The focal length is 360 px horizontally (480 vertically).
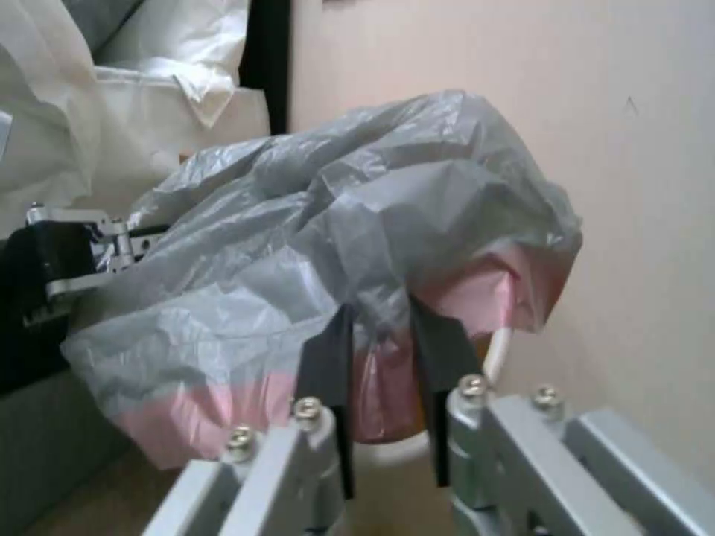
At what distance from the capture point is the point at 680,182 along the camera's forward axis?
48.8 cm

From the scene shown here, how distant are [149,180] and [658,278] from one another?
782 millimetres

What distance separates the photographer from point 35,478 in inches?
21.69

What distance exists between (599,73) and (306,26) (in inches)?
22.42

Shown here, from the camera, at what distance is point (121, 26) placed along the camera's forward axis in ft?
2.157

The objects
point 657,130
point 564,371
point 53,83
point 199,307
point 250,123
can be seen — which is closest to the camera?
point 199,307

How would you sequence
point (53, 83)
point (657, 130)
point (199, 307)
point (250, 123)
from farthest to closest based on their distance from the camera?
point (250, 123) → point (657, 130) → point (53, 83) → point (199, 307)

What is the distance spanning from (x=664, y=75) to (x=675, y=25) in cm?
4.5

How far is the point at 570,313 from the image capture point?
59.2 centimetres

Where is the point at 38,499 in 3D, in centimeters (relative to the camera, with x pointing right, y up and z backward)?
(-49.7, -26.2, -55.8)

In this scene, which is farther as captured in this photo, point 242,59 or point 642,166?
point 242,59

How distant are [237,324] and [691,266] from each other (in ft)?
2.009

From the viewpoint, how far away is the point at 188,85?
629 mm

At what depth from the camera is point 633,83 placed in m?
0.498

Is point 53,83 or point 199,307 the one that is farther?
point 53,83

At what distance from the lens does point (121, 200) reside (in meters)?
0.551

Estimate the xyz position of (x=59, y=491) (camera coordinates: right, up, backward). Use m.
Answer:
(-0.485, -0.265, -0.583)

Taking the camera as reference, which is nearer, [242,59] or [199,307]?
[199,307]

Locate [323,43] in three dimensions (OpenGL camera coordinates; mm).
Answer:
(-75, 371, -773)

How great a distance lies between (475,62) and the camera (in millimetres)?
610

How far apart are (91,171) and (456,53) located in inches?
22.53

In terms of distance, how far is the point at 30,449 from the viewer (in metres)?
0.538

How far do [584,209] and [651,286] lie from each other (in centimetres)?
12.3
